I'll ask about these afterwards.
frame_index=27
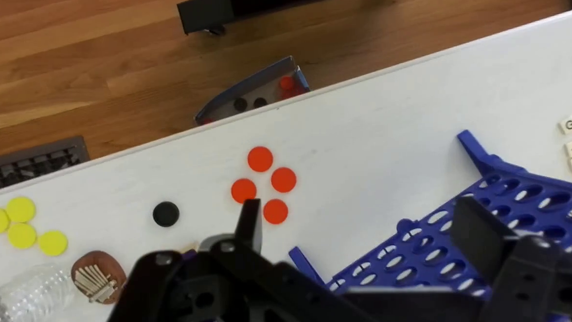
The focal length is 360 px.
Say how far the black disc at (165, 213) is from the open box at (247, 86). The distance from the black disc at (165, 213) to the open box at (247, 86) is 18.0 inches.
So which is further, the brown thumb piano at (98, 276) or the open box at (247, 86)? Given the brown thumb piano at (98, 276) and the open box at (247, 86), the farther one from the lens is the open box.
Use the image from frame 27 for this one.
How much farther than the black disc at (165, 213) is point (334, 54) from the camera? The range offset of point (334, 54) beyond the black disc at (165, 213) is 23.3 inches.
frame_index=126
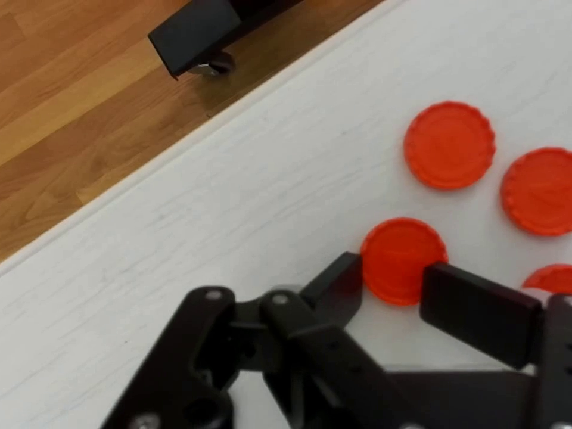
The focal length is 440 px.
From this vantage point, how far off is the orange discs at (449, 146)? Measured from the camera, the orange discs at (449, 146) are 6.0 inches away.
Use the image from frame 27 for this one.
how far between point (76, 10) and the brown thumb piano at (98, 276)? The real-world distance between point (76, 10) and the brown thumb piano at (98, 276) is approximately 34.9 inches.
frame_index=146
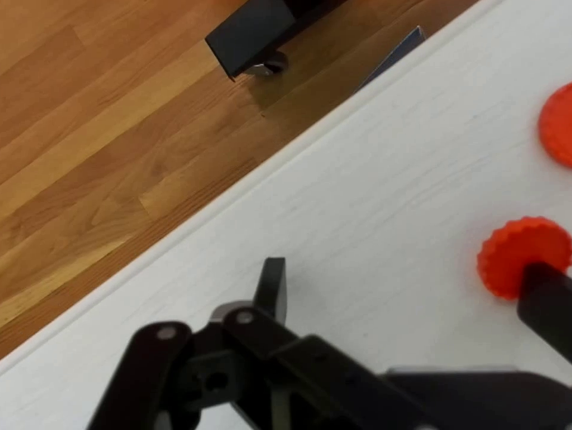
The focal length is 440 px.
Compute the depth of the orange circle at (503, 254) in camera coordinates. Relative to the camera, the orange circle at (503, 254) sits at a depth of 5.7 inches.
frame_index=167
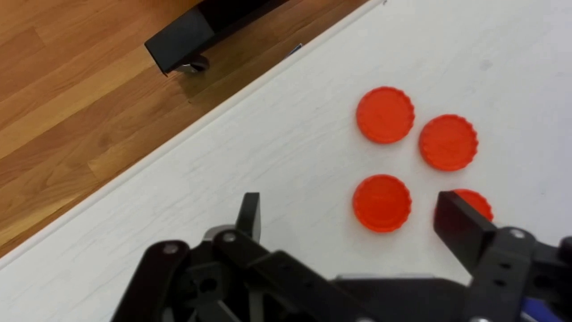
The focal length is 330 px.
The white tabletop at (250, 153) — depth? Measured from the camera, the white tabletop at (250, 153) is 7.0 inches away.
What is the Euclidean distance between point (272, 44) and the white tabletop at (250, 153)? Straight-line distance, point (272, 44) to the white tabletop at (250, 153): 27.4 inches.
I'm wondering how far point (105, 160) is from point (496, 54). Measured in 3D, the distance from point (496, 54) to point (105, 160) is 32.6 inches.
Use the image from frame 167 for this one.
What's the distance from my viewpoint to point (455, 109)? The range from the camera to point (455, 109) is 7.3 inches.
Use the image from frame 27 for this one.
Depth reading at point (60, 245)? The estimated depth of point (60, 245) from the camera is 18.2 inches.
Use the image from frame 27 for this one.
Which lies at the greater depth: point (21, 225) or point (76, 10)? Of point (21, 225) and point (76, 10), the one farther from the camera is point (76, 10).
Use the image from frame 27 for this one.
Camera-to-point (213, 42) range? Relative to the camera, point (213, 42) sits at a depth of 40.9 inches.
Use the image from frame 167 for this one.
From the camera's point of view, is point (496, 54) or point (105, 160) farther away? Out of point (105, 160) and point (496, 54), the one further from the camera is point (105, 160).
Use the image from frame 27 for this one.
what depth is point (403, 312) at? The distance from the camera to point (403, 312) comes out to 3.5 inches.
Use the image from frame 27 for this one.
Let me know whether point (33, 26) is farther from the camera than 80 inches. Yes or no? no
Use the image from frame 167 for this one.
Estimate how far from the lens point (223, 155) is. The range from the camera to point (223, 155) is 7.0 inches.
